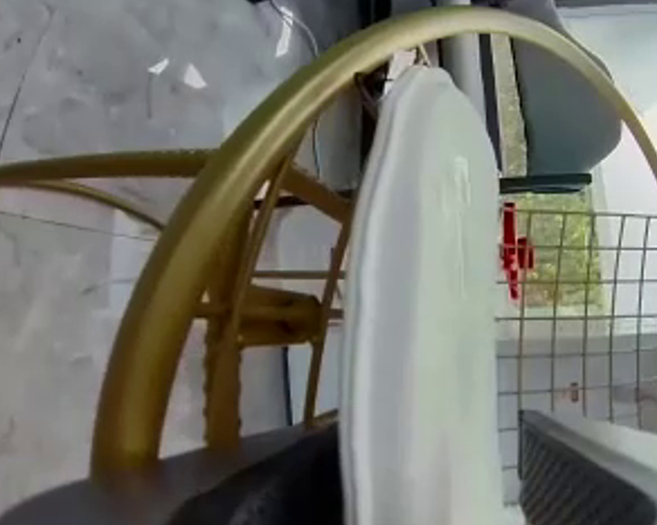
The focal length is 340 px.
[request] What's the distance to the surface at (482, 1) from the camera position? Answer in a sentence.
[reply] The surface at (482, 1) sits 0.606 metres from the camera.
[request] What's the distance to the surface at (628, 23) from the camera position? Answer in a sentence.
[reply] The surface at (628, 23) sits 0.867 metres from the camera.
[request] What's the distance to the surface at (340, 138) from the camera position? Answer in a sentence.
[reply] The surface at (340, 138) sits 1.048 metres from the camera.
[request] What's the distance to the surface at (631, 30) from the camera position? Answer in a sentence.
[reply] The surface at (631, 30) sits 0.863 metres from the camera.
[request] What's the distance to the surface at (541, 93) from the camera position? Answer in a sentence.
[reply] The surface at (541, 93) sits 0.677 metres from the camera.
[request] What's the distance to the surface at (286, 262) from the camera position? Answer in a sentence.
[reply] The surface at (286, 262) sits 0.920 metres from the camera.
